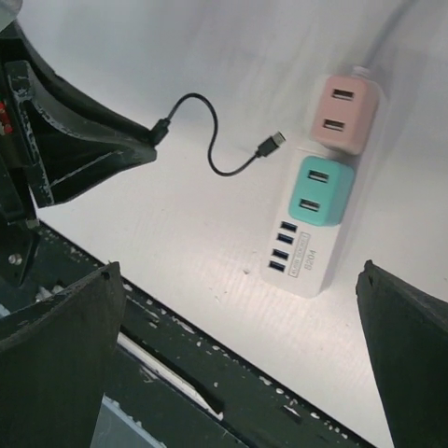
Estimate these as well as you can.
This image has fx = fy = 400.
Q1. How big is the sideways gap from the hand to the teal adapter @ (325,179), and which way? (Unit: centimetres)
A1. 4.9 cm right

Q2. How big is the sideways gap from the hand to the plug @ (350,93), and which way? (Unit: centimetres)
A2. 6.2 cm right

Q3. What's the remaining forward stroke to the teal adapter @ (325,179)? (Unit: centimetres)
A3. roughly 9.0 cm

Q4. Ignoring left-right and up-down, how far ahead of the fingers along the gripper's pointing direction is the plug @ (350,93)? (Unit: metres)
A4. roughly 0.122 m

